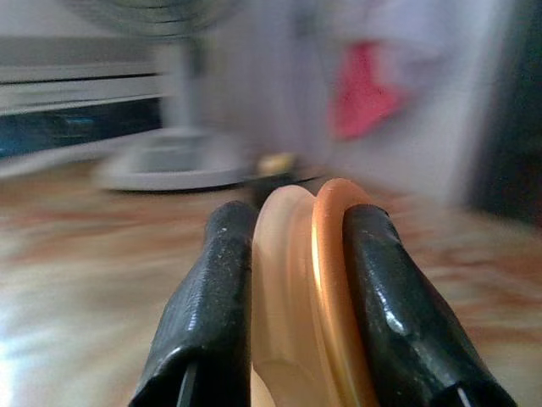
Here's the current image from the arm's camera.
farther item, the spot at pixel 439,25 vs the spot at pixel 304,348: the spot at pixel 439,25
measured distance the spot at pixel 279,360 to the spot at pixel 169,268: 28.3 cm
depth at the spot at pixel 520,361: 23.0 cm
Euclidean the spot at pixel 520,361–the spot at pixel 439,25: 42.3 cm
the spot at pixel 169,268/the spot at pixel 279,360 closer to camera: the spot at pixel 279,360
real distance the spot at pixel 292,354 to the spot at pixel 353,287: 1.8 cm
the spot at pixel 292,354 z distance from camera: 6.9 cm
